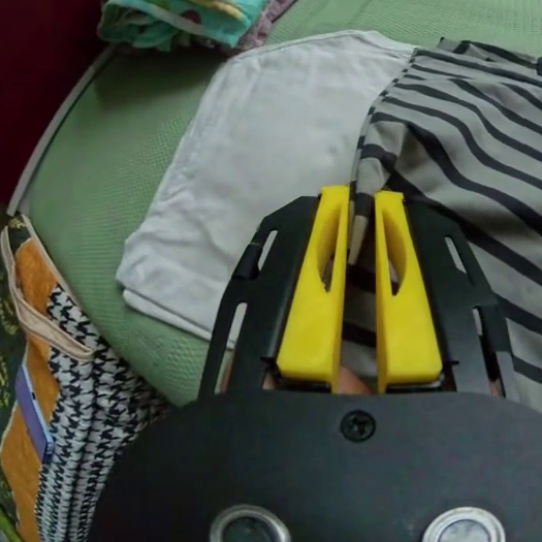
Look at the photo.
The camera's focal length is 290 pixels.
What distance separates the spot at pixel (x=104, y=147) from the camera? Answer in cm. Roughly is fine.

47 centimeters

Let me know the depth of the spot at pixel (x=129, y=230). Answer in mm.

390 millimeters

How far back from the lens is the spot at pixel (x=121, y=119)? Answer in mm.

476 millimeters

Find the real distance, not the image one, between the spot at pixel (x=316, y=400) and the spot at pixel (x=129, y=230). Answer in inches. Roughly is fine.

16 inches

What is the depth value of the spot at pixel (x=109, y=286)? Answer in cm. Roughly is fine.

39 centimeters

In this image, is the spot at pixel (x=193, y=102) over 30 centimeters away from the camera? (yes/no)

yes

